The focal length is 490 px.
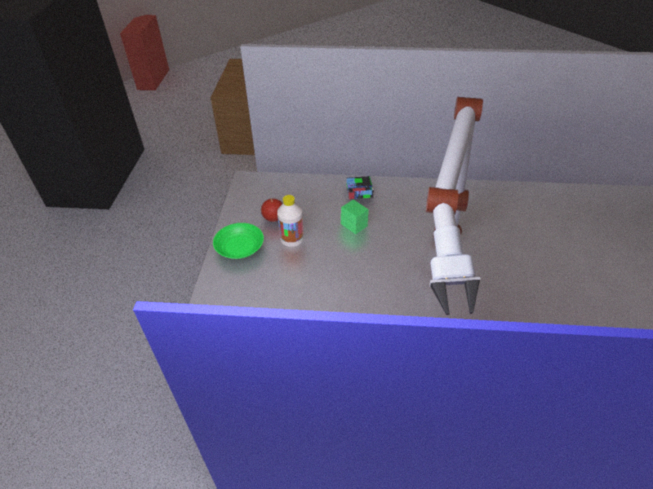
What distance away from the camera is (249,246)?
4.346 ft

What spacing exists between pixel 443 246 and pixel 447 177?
0.555 feet

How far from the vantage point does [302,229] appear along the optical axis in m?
1.314

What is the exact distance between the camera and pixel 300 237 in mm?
1322

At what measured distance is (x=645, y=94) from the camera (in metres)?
1.627

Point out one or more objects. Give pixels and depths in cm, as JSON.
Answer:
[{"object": "bowl", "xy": [237, 240], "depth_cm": 134.1}, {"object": "box", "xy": [359, 187], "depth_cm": 145.9}, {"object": "block", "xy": [354, 216], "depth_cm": 131.7}, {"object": "bottle", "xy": [290, 222], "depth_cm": 126.6}]

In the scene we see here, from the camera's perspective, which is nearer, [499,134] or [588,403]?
[588,403]

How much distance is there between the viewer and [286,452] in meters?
1.332

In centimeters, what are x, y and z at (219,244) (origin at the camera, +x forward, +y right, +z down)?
(131.9, -28.4, -0.1)

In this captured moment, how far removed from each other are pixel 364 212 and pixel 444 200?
342 millimetres

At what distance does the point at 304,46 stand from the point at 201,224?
45.65 inches

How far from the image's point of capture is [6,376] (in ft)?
6.143

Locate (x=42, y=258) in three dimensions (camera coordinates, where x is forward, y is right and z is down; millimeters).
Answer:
(2312, -1328, 67)

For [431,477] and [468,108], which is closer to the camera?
[468,108]

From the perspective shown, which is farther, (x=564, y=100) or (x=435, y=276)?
(x=564, y=100)

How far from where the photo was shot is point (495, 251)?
1307 millimetres

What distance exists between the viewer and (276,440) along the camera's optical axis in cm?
128.2

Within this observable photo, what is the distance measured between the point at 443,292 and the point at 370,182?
1.990ft
